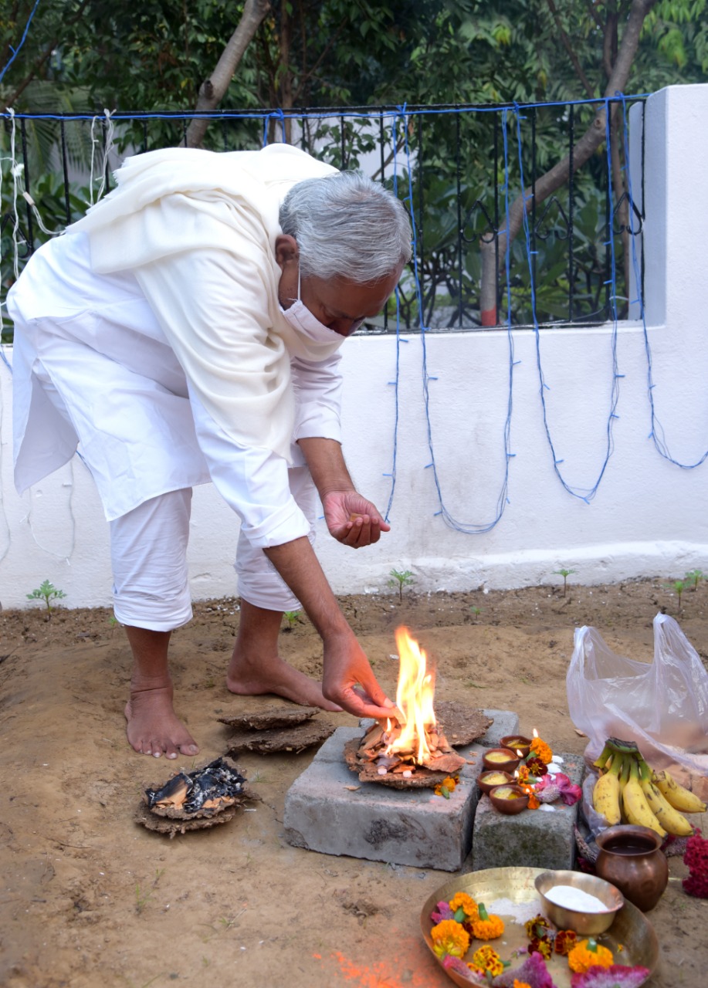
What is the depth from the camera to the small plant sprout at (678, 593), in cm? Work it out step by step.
Edges: (670, 581), (681, 612)
Actual span across the view ≈ 17.7 cm
Span in pixels = √((681 − 670)² + (612 − 581)²) = 33 px
Focal length ≈ 930 px
Depth = focal length × actual span ÷ span in pixels = 930 × 17.7 ÷ 33 = 498.8 cm
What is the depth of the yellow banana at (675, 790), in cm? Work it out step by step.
Edges: (653, 770), (705, 812)
Actual span across the view ≈ 20.0 cm
Span in pixels = √((705 − 653)² + (812 − 770)²) = 67 px
Depth = focal length × actual span ÷ span in pixels = 930 × 20.0 ÷ 67 = 277.6 cm
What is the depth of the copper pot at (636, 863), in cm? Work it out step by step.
Edges: (641, 825), (641, 911)
Actual span across the view ≈ 21.9 cm
Span in pixels = 911 − 825 = 86 px
Depth = focal length × actual span ÷ span in pixels = 930 × 21.9 ÷ 86 = 236.8 cm
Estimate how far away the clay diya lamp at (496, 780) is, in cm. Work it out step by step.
Edges: (480, 789), (509, 774)
Actual span across the view ≈ 9.6 cm
Span in pixels = √((509 − 480)² + (789 − 774)²) = 33 px
Depth = focal length × actual span ÷ span in pixels = 930 × 9.6 ÷ 33 = 270.5 cm
